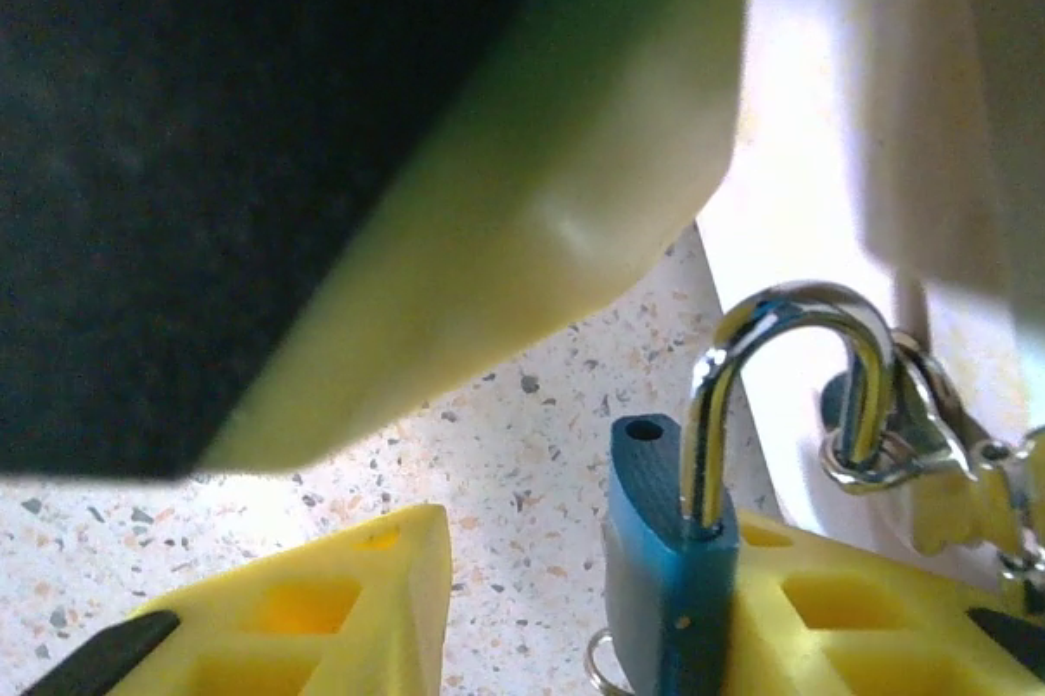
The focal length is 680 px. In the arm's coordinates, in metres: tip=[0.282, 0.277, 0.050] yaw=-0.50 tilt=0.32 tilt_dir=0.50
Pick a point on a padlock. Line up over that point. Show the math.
Padlock: at (668, 568)
Spot straight below the gripper: (566, 539)
Error right in the image ≈ 0.004 m
Error up in the image ≈ 0.015 m, after correcting for the viewing angle (in raw pixels, the point is below the landing spot)
Image right, in the arm's axes = (cos(yaw), sin(yaw)) = (cos(-0.50), sin(-0.50)) = (0.878, -0.479)
Image up, in the arm's axes = (-sin(yaw), cos(yaw)) = (0.479, 0.878)
Move = error right × image right + error up × image up = 0.004 × (0.878, -0.479) + 0.015 × (0.479, 0.878) = (0.011, 0.011) m
Goal = tip + move = (0.282, 0.277) + (0.011, 0.011) = (0.293, 0.288) m
Distance to move = √(0.011² + 0.011²) = 0.016 m
Already lined up (within 0.02 m)? 0.016 < 0.02, so yes
